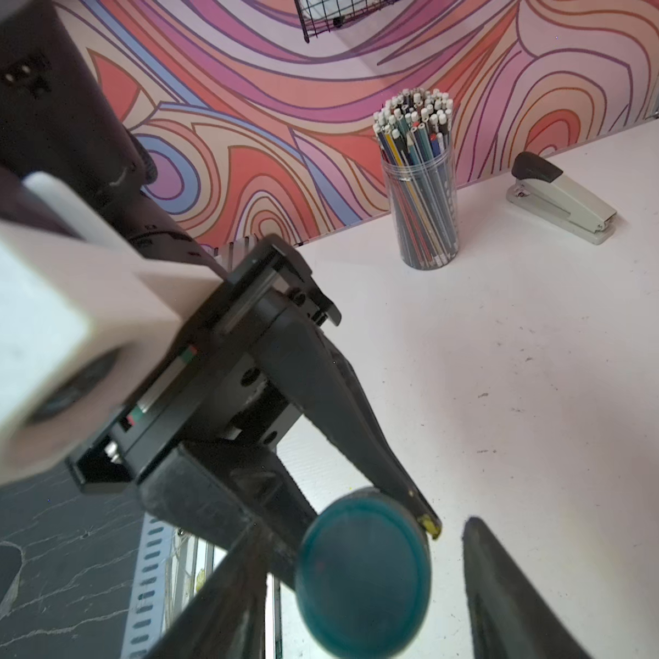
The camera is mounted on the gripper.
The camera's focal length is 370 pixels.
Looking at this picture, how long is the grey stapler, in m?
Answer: About 0.144 m.
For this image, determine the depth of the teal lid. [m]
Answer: About 0.088 m.
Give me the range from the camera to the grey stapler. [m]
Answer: About 0.483 m.
